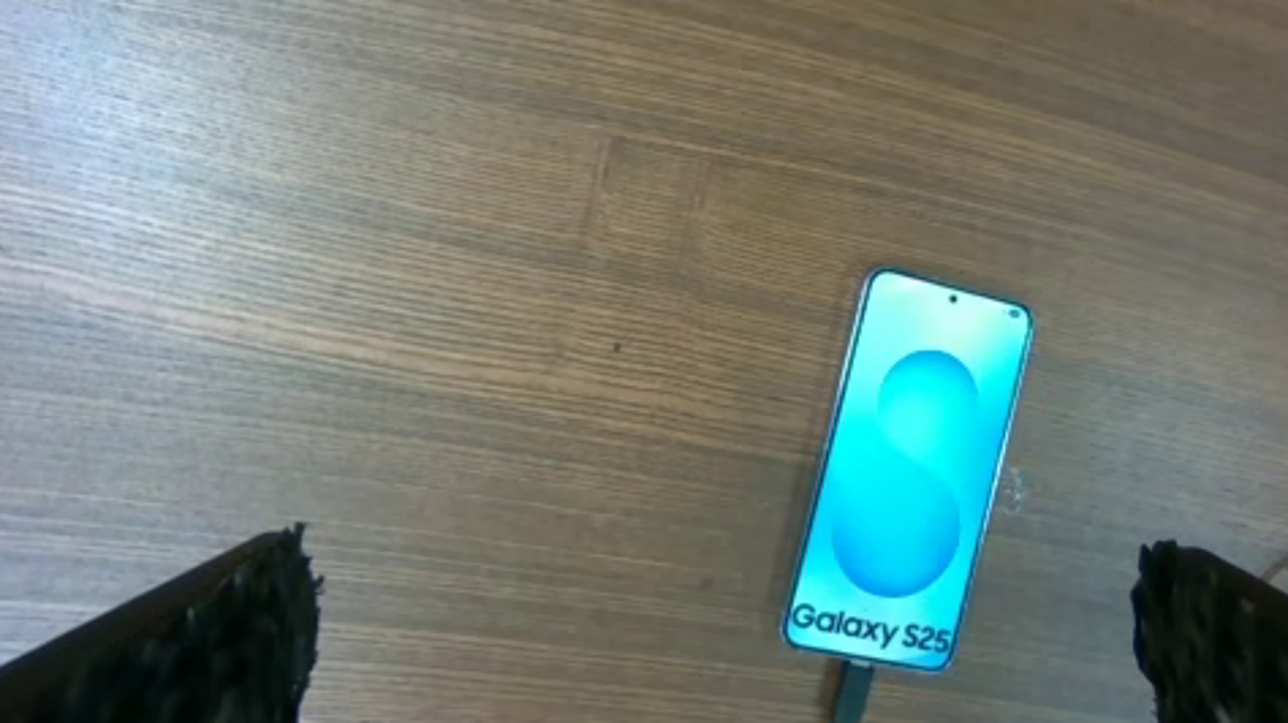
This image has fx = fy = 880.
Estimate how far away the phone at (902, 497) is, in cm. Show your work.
True span ~ 14.4 cm
Edge pixels: (862, 658), (954, 289)
Apparent span = sqrt((954 - 862)**2 + (658 - 289)**2) = 380 px
Distance from the camera = focal length * true span / apparent span = 880 * 14.4 / 380 = 33.3 cm
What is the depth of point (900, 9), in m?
0.341
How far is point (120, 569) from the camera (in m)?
0.287
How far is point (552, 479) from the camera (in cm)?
31.5
